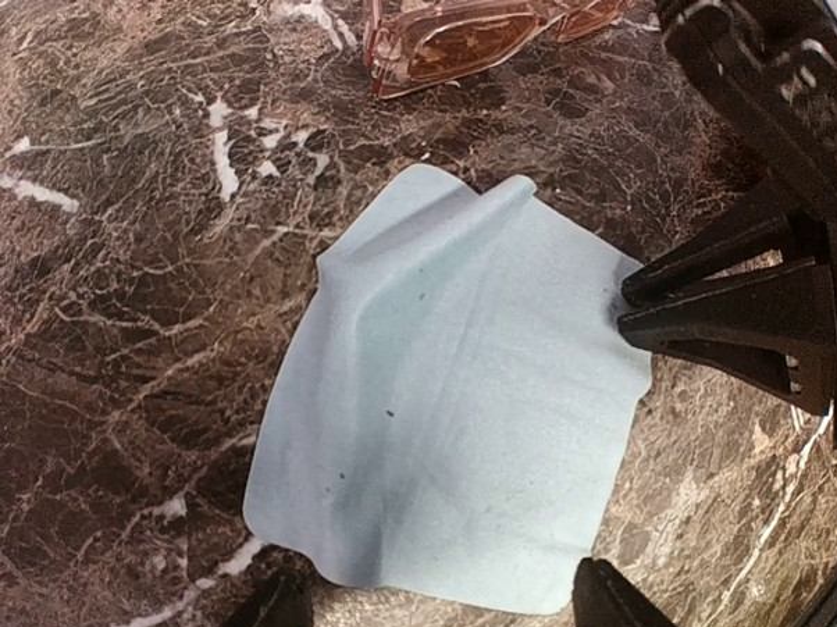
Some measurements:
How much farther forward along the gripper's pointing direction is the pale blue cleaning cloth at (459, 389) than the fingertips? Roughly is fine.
approx. 0.07 m

